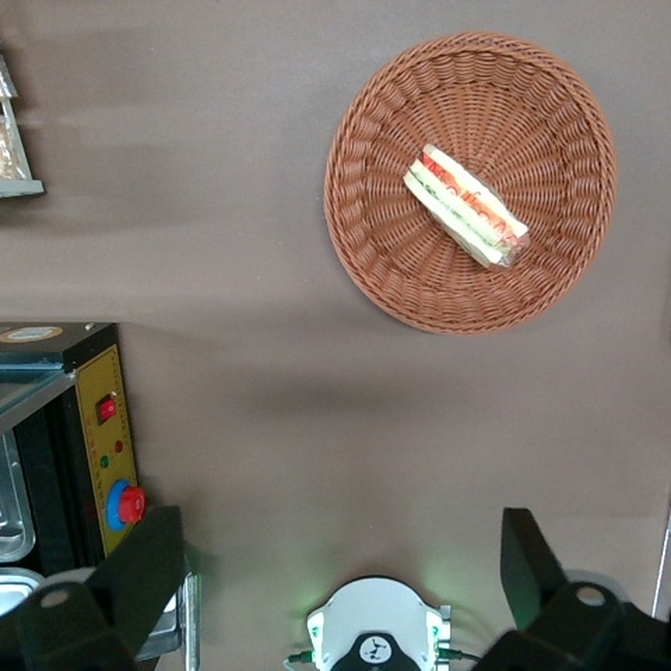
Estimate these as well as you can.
The sandwich at (x=467, y=206) is approximately 2.0 inches in width.
Depth-wise, of the sandwich at (x=467, y=206) and the brown table at (x=257, y=392), the nearer is the sandwich.
